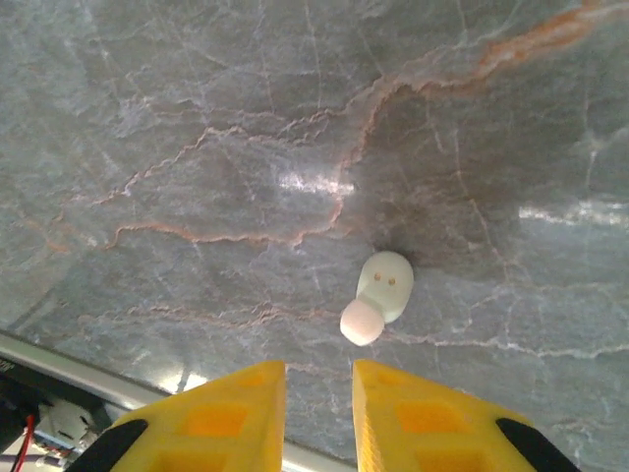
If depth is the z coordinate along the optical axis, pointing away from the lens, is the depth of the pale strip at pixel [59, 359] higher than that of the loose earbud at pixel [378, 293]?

yes

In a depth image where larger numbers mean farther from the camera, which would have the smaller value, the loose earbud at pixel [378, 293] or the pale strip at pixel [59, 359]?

the loose earbud

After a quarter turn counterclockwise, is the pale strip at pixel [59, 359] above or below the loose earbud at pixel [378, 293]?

below

